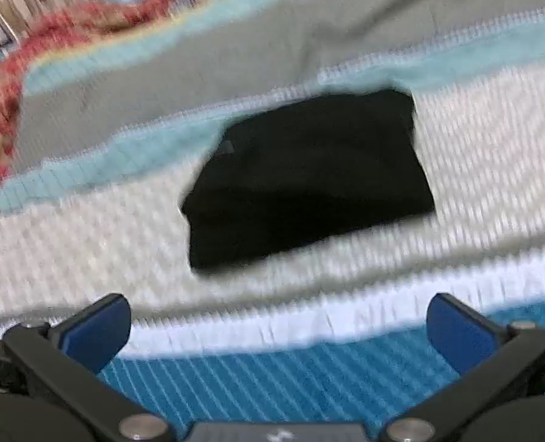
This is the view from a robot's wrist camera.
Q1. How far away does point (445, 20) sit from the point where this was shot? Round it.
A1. Somewhere near 55 centimeters.

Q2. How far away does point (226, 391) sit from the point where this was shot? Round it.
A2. Somewhere near 33 centimeters.

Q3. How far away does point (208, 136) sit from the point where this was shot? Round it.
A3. Somewhere near 65 centimeters.

